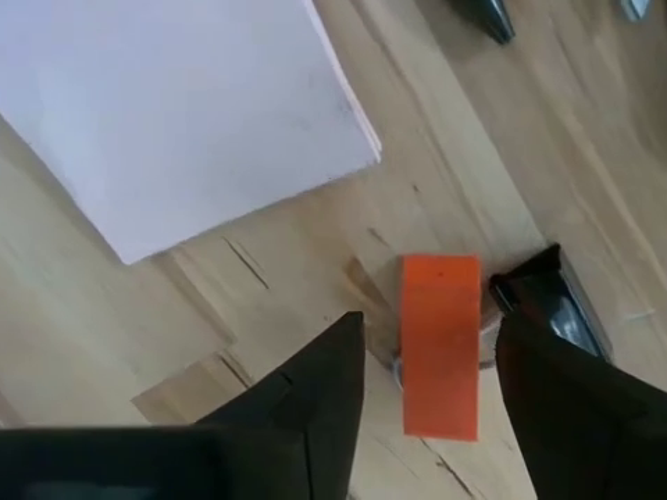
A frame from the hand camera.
> Which side should I shove the small orange block located at x=442, y=346 from, right or left, so it slides out of the frame across the more distant side edge?
right
> Sweeping a sheet leftward across the whole view, which ends up covered last: the small orange block located at x=442, y=346 or the black binder clip located at x=544, y=300?
the small orange block
